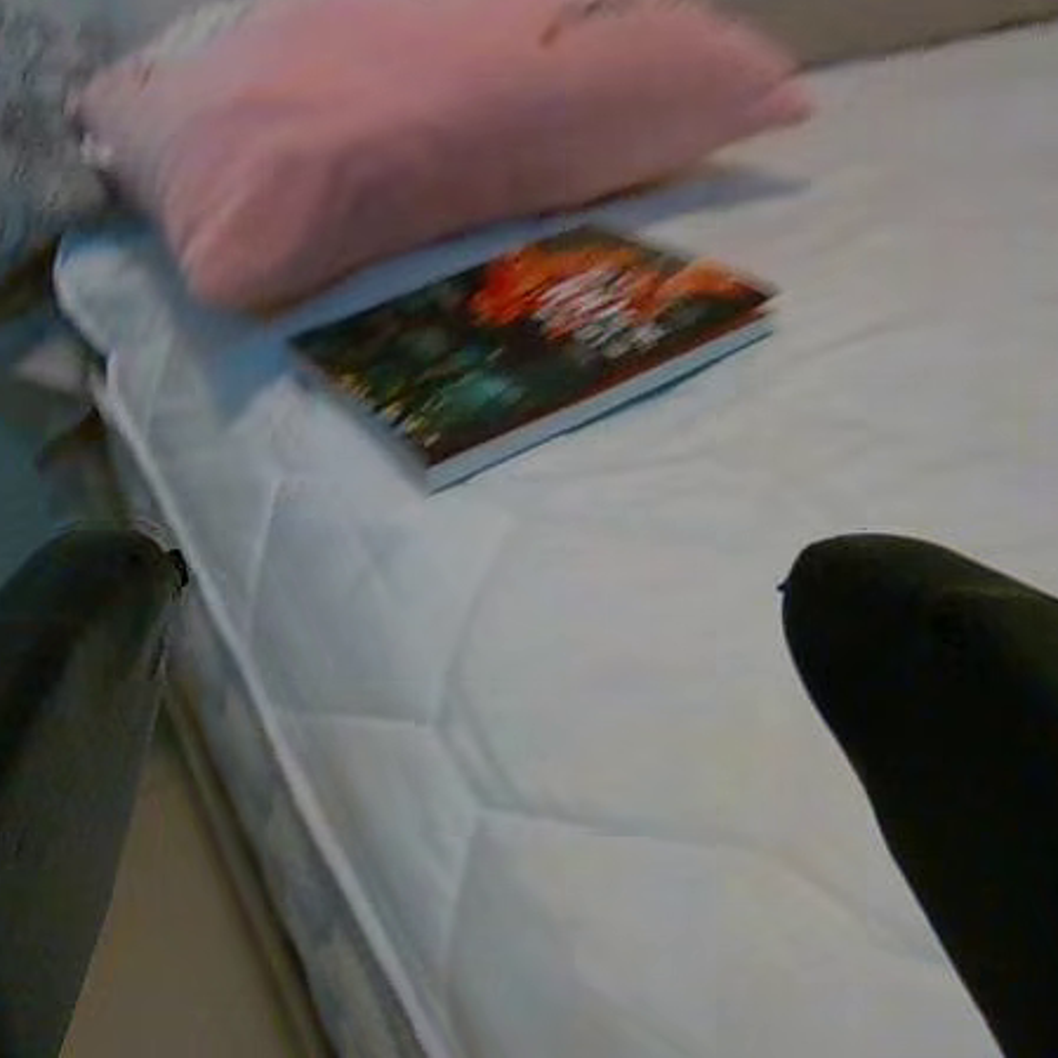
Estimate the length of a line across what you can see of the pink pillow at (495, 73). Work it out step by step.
True size ≈ 35.8 cm
Opposite edges: (131, 196), (705, 3)
Apparent size = √((705 - 131)² + (196 - 3)²) = 606 px
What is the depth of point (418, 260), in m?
0.554
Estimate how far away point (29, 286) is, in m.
0.695
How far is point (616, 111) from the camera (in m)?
0.545
